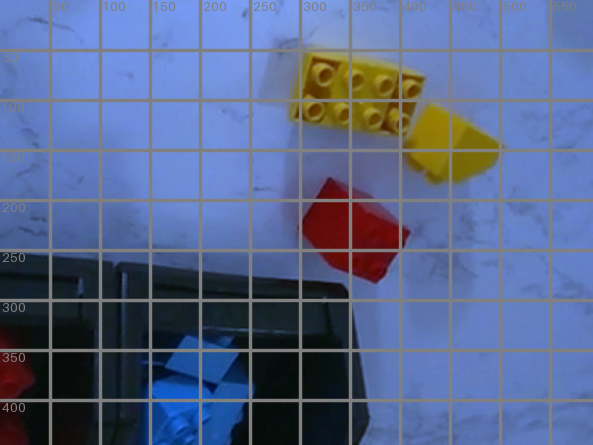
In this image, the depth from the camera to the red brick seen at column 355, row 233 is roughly 34.0 cm.
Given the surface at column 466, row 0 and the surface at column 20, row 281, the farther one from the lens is the surface at column 466, row 0.
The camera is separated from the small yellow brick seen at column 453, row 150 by 35.0 cm.
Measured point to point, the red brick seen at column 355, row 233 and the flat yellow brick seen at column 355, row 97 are 6.3 cm apart.
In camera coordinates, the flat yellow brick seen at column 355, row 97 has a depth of 32.7 cm.
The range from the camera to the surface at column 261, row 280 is 34.8 cm.
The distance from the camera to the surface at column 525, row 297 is 48.2 cm.
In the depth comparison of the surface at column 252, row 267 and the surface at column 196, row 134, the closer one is the surface at column 196, row 134.
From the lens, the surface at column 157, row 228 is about 33.9 cm away.
